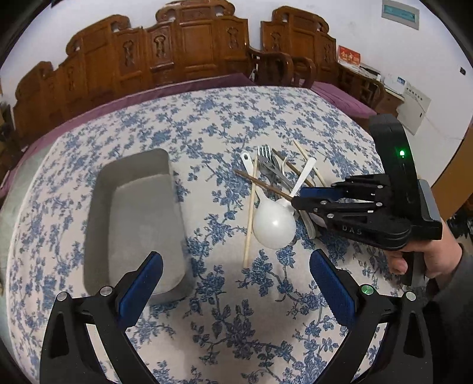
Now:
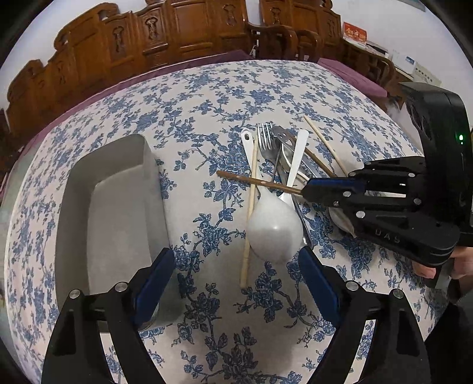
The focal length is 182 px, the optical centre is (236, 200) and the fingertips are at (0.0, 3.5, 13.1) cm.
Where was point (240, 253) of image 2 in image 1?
[241, 243]
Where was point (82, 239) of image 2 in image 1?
[105, 232]
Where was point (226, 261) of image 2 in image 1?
[230, 249]
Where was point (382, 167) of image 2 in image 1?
[359, 180]
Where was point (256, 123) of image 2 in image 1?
[253, 145]
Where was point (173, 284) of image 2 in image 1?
[187, 267]
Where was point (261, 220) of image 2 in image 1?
[262, 217]
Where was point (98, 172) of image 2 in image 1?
[124, 177]
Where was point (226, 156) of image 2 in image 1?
[230, 172]
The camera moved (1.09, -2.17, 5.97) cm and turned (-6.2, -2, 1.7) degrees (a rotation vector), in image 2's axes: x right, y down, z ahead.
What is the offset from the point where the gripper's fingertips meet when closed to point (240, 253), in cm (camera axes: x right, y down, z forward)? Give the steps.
In image 1: (241, 243)
Lens distortion: small
Corrected for the turn = (241, 243) rotated by (6.2, 2, -1.7) degrees = (248, 222)
Parallax in y = 222 − 253 = -31 px
Pixels from centre = 222 − 200 = 22 px
Depth = (focal length × move down − pixels from centre × move ahead) / parallax = (182 × (-2.17) − 22 × 5.97) / (-31) = (-394.94 − 131.34) / (-31) = -526.28 / (-31) = 17.0 cm
Right of the camera ≈ 0.4 cm
Down from the camera ≈ 5.1 cm
From the fingertips = (right, down, depth) − fingertips = (0.4, 5.1, 17.0) − (0.0, 3.5, 13.1) = (0.4, 1.6, 3.9) cm
Between the fingers? no
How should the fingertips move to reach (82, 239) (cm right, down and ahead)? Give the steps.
In image 1: (105, 232)
Lens distortion: too large to triangulate
Depth ≈ 16.3 cm
Right of the camera ≈ -19.2 cm
Down from the camera ≈ 4.8 cm
From the fingertips = (right, down, depth) − fingertips = (-19.2, 4.8, 16.3) − (0.0, 3.5, 13.1) = (-19.2, 1.3, 3.2) cm
Between the fingers? no
